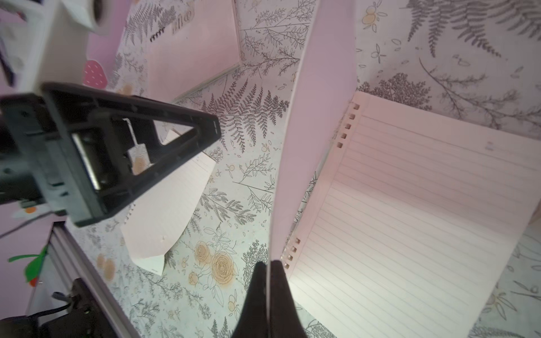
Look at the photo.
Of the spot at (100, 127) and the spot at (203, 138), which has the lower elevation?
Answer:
The spot at (203, 138).
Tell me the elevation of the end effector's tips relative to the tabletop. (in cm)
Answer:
About 12.6 cm.
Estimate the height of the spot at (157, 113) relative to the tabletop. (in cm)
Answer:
About 14.9 cm.
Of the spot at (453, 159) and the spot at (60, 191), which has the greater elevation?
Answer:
The spot at (60, 191).
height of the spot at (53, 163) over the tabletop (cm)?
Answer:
About 17.8 cm.
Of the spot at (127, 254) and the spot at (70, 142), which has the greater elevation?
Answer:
The spot at (70, 142).
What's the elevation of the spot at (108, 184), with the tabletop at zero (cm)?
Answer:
About 15.9 cm.
